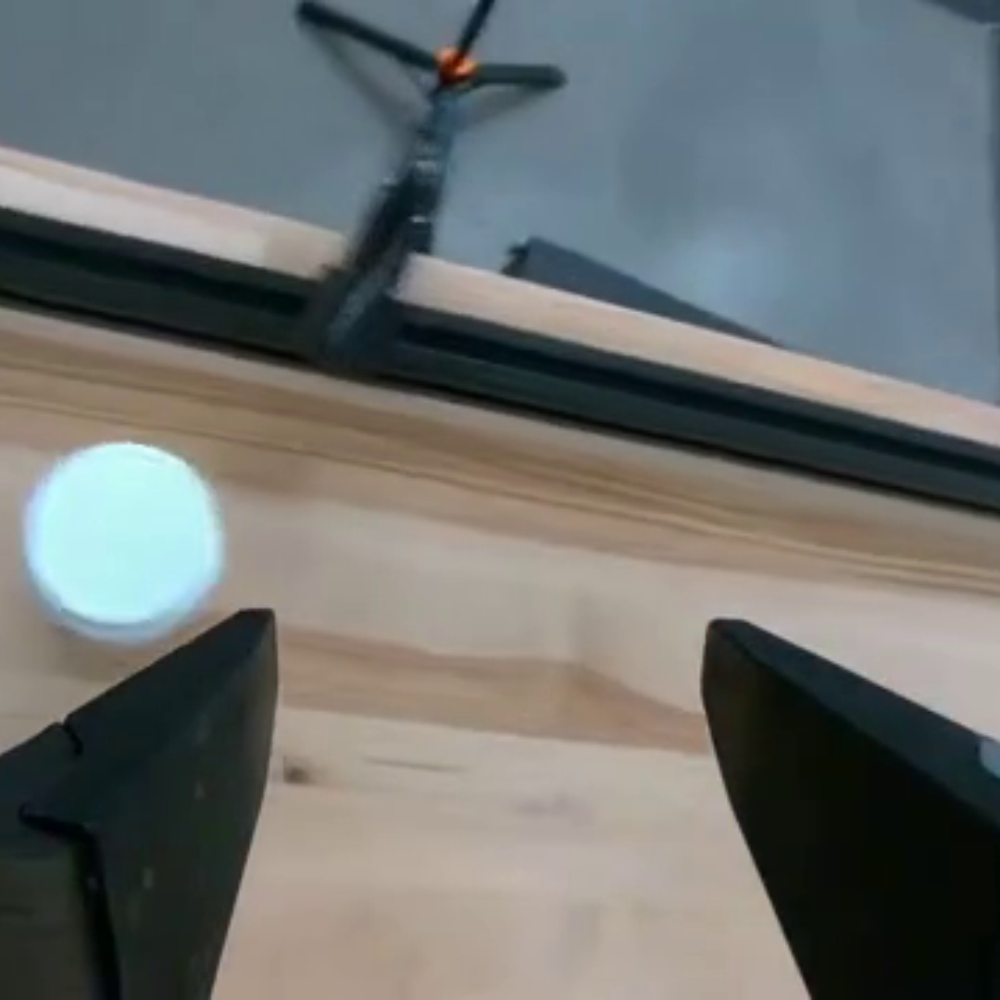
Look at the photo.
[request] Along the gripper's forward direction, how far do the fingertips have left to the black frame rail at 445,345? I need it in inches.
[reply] About 6.6 in along the axis.
